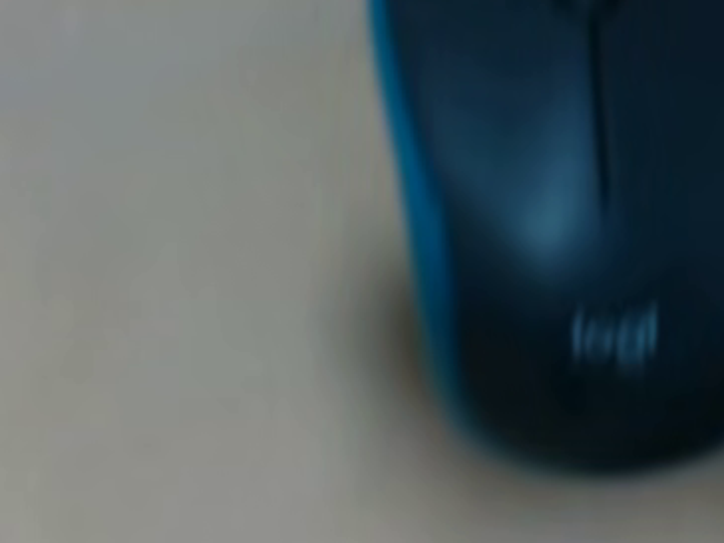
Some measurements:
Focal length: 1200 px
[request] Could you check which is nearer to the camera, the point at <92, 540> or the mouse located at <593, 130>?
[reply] mouse located at <593, 130>
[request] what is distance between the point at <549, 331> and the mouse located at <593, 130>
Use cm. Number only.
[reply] 2.6
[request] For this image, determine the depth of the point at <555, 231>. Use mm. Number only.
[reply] 151
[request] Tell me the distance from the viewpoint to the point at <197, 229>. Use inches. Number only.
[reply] 7.6
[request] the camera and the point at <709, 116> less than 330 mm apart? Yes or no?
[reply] yes
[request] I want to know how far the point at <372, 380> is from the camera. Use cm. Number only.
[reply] 19.8
